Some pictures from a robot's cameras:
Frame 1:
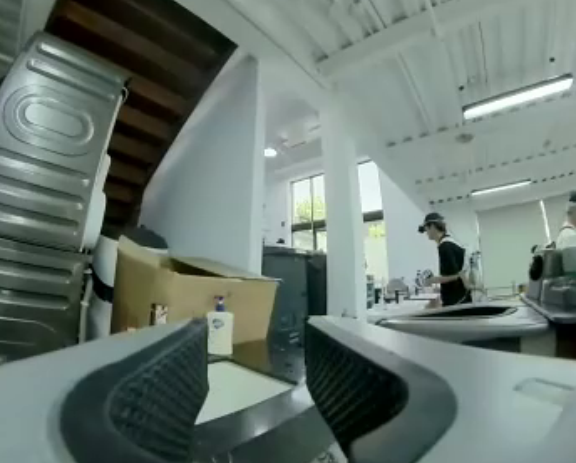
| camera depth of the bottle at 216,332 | 0.808 m |
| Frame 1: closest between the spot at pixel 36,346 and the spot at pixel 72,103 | The spot at pixel 36,346 |
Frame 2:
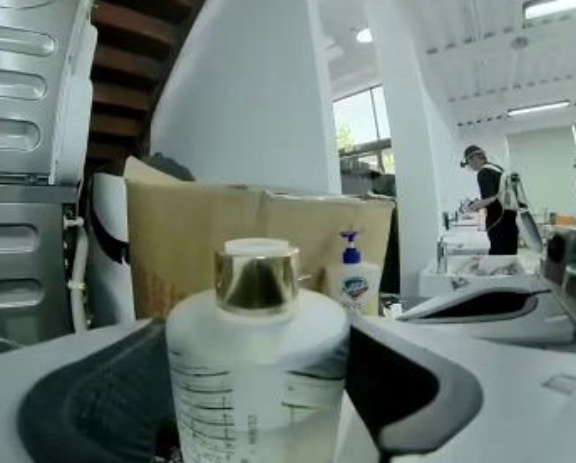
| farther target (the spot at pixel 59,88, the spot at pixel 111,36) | The spot at pixel 111,36 |
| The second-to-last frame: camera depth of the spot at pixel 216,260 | 1.507 m |
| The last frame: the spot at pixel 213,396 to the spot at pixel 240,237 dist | 0.293 m |
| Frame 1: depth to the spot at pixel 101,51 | 1.188 m |
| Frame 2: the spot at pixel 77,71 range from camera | 0.408 m |
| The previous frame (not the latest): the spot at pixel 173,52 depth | 1.471 m |
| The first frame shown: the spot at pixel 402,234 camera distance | 6.040 m |
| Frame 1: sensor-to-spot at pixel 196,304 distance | 0.820 m |
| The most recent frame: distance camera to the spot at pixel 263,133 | 1.068 m |
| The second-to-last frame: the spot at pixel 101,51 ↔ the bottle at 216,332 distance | 1.923 m |
